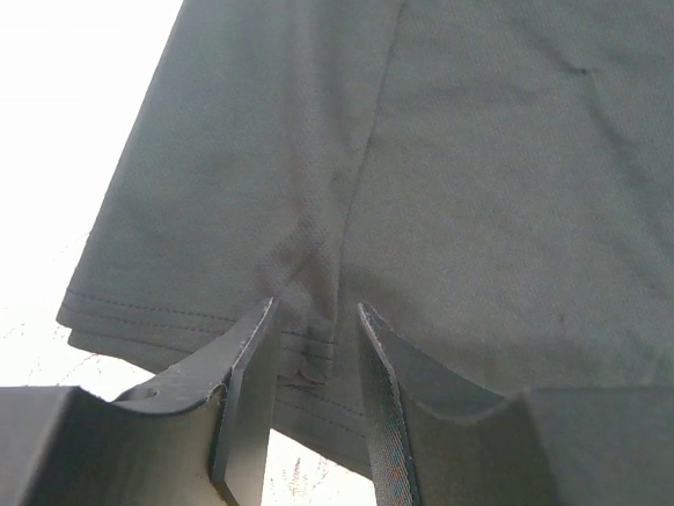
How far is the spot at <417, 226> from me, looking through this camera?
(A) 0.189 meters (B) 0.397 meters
(A) 0.189 meters
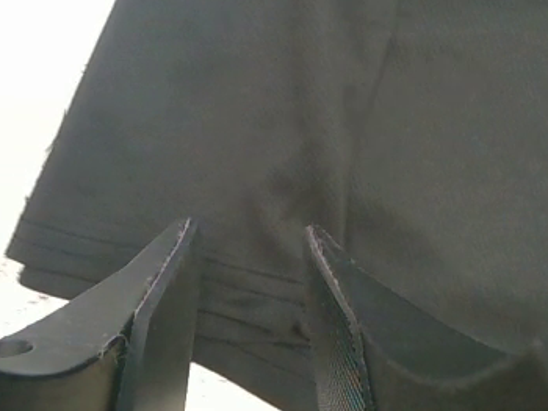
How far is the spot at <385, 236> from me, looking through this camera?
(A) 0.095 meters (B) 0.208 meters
(B) 0.208 meters
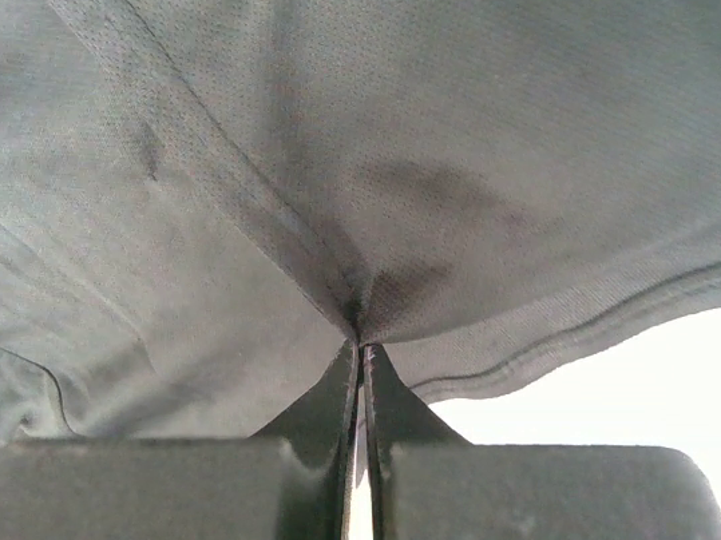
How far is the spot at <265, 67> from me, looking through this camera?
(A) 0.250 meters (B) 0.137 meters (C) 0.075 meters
(B) 0.137 meters
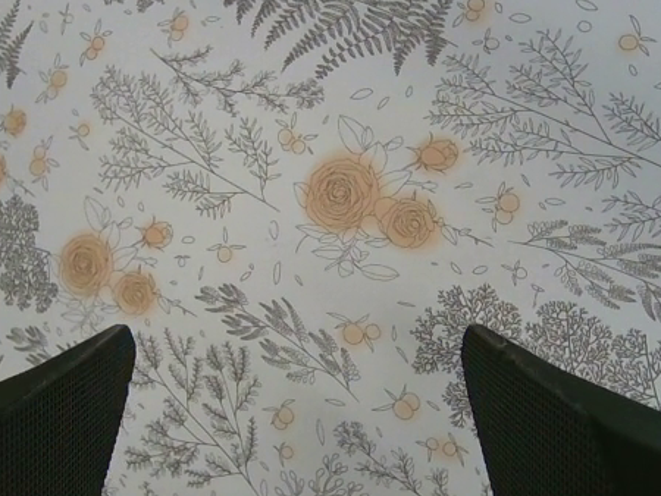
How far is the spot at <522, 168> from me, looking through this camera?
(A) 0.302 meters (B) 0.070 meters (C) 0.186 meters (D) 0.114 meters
(A) 0.302 meters
